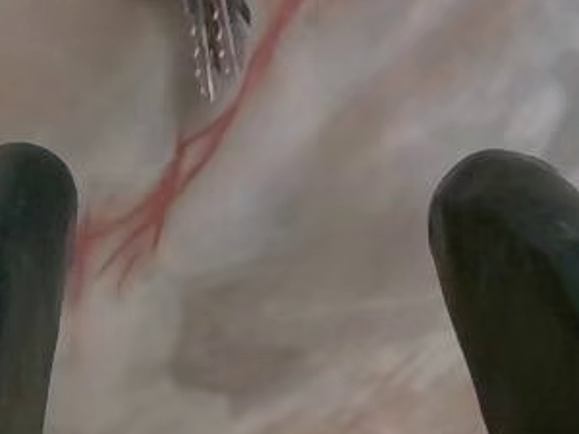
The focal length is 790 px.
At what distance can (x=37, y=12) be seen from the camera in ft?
0.419

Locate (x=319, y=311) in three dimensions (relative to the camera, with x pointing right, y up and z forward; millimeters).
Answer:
(9, -27, 234)

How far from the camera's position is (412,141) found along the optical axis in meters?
0.213

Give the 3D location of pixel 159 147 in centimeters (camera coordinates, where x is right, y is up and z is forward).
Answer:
(-2.7, 1.5, 16.2)

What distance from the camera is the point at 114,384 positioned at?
0.197 m

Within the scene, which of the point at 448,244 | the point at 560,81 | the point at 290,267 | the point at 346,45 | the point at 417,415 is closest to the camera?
the point at 448,244

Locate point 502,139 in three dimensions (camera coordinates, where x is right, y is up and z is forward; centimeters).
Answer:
(6.4, 2.4, 24.0)

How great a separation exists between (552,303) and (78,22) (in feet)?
0.311

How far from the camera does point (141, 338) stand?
193mm

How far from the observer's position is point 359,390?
0.910 ft

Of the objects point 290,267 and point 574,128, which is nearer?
point 290,267

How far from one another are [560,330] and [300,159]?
12.1 cm

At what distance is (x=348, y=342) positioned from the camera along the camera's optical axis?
25.3 centimetres

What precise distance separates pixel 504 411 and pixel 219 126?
0.096 meters

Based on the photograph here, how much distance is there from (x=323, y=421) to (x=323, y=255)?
81 mm

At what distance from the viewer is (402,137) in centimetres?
21.0

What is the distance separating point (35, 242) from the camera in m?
0.081

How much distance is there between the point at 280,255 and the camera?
20.7 centimetres

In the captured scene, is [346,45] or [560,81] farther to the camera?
[560,81]

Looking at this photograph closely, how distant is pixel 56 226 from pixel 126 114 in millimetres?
61

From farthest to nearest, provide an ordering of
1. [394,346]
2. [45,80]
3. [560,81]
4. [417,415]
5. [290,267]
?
[417,415] → [394,346] → [560,81] → [290,267] → [45,80]

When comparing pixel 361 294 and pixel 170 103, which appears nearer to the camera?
pixel 170 103
